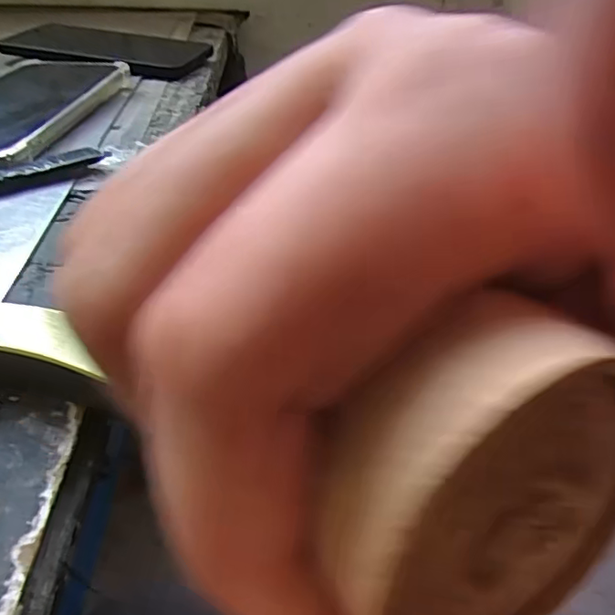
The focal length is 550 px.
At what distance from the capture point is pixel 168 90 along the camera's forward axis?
0.402m

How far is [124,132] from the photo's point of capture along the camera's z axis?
326 millimetres

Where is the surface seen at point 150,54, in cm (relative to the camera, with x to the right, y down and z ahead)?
(-14.0, -22.6, 48.3)

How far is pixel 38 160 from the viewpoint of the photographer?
10.79 inches

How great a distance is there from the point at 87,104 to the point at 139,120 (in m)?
0.032

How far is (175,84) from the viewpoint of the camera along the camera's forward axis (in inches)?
16.26

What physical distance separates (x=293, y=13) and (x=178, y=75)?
0.389m

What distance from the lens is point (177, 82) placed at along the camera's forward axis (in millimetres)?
419

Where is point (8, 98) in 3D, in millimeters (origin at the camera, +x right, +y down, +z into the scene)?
(-179, -126, 323)

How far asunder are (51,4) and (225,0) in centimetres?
22.6

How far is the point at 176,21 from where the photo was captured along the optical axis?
625 millimetres

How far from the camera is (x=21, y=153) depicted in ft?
0.884

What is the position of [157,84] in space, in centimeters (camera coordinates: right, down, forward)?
(-11.5, -17.1, 41.5)

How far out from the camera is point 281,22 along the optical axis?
0.732 meters

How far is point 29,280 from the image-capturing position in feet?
0.648
